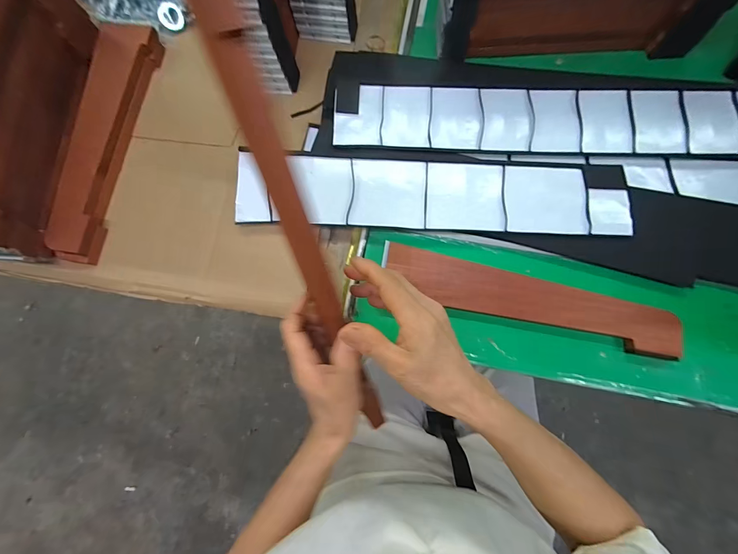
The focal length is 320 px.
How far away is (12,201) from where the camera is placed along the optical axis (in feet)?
1.24

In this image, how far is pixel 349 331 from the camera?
8.55 inches

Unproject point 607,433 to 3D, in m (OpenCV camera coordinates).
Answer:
(0.707, 0.463, 0.942)

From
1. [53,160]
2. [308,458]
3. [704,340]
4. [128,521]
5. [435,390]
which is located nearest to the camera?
[435,390]

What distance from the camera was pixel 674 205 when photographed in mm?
399

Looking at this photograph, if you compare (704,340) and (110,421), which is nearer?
(704,340)

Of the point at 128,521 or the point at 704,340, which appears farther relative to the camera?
the point at 128,521

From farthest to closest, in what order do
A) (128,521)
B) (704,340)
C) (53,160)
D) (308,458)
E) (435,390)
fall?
(128,521) → (53,160) → (704,340) → (308,458) → (435,390)

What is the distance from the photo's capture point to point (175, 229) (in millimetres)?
430

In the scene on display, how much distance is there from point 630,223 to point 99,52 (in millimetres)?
745

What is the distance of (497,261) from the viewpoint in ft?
1.33

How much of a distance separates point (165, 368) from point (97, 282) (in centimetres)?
78.3

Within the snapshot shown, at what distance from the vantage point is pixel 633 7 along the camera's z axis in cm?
41.0

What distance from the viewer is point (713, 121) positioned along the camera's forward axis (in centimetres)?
40.0

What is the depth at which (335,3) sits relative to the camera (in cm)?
42.9

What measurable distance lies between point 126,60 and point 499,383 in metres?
0.76

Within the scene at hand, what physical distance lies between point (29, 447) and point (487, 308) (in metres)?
1.56

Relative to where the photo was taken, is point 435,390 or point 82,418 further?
point 82,418

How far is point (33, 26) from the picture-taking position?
39.1 cm

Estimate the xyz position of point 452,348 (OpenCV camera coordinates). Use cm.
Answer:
(6.0, 5.1, 22.8)

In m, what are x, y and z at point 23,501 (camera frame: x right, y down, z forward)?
(-1.121, 0.727, 1.029)

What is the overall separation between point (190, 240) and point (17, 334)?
1.35m

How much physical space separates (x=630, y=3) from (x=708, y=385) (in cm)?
48.1
